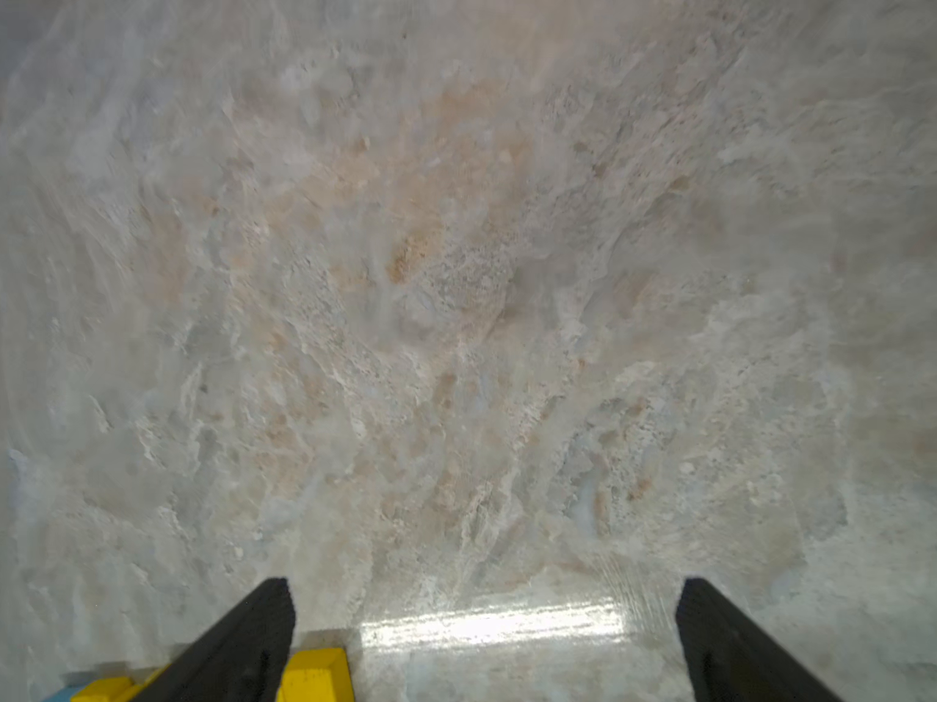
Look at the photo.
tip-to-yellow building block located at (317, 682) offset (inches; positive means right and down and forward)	-3.4, +5.2, +2.1
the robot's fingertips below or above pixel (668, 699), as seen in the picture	above
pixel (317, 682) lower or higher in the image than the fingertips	lower
